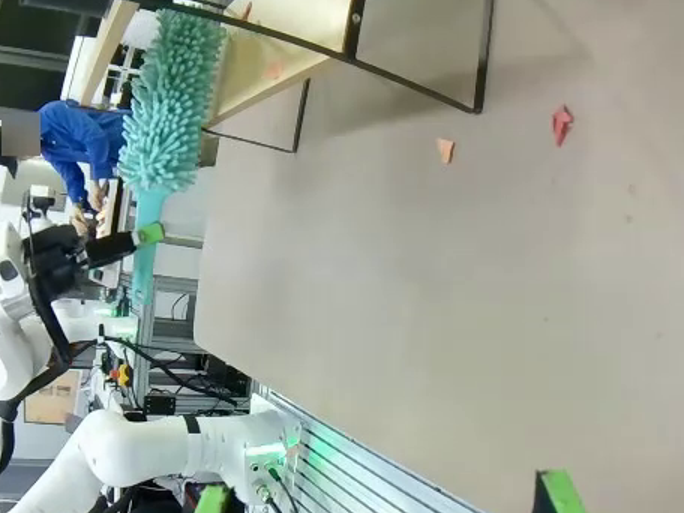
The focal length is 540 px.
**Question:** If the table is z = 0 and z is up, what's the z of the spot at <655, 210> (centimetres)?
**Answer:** 0.0

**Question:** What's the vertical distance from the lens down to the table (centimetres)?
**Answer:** 36.5

